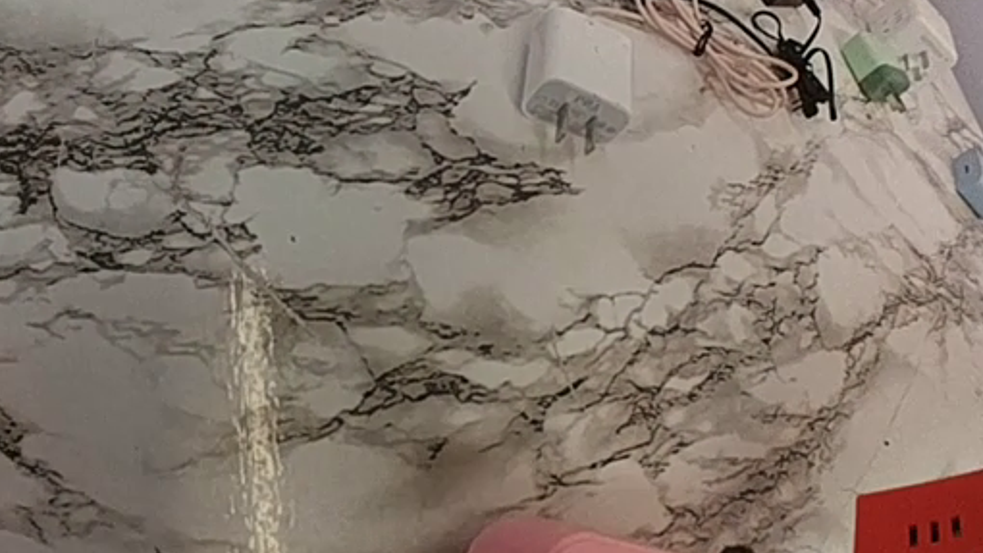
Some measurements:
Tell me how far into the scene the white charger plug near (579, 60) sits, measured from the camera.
The camera is 24 centimeters from the white charger plug near (579, 60).
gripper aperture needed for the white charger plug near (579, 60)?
Something like 4 centimeters.
